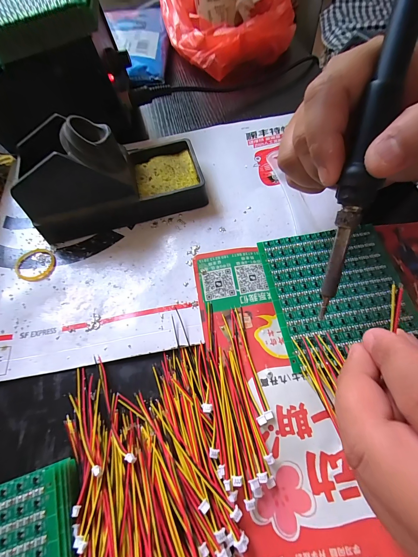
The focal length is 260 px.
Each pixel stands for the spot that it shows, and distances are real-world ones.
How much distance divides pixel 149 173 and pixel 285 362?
20.4 centimetres

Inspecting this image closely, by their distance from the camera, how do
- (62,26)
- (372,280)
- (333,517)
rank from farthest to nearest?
(62,26), (372,280), (333,517)

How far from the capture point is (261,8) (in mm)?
388

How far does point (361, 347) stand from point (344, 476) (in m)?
0.079

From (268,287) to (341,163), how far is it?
93mm

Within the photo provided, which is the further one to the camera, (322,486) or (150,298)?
(150,298)

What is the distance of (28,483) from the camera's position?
0.136 m

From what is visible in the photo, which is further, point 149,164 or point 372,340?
point 149,164

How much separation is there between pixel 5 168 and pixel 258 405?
1.122 feet

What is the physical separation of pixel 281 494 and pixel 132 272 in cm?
17.7

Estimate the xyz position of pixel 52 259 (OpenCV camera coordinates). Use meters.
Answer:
(-0.138, -0.017, 0.229)

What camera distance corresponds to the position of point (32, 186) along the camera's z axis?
196 mm

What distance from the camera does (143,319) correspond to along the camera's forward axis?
0.194 m

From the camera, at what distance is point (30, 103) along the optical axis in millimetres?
260

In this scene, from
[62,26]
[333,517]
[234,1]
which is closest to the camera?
[333,517]

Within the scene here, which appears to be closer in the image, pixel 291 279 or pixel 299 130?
pixel 299 130

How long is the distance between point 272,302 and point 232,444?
0.306 ft

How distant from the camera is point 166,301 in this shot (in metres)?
0.200

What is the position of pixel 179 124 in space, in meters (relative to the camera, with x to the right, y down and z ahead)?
(-0.036, -0.185, 0.313)

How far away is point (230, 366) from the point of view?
0.551 ft

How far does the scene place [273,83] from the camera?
0.335 meters

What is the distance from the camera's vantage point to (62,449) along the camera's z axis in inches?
6.34

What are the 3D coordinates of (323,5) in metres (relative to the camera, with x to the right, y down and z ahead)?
(0.535, -1.276, 1.215)
